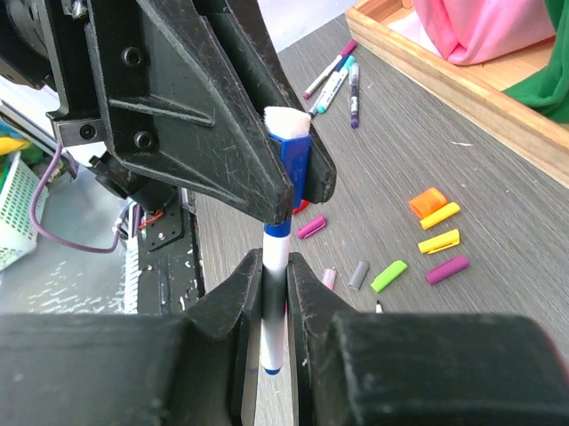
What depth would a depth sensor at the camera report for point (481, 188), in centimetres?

37.7 centimetres

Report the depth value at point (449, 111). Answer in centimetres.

44.9 centimetres

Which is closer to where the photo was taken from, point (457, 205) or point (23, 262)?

point (457, 205)

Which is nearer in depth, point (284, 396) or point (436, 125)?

point (284, 396)

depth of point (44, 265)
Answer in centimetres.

66.9 centimetres

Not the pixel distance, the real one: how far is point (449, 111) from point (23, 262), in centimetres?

82.4 centimetres

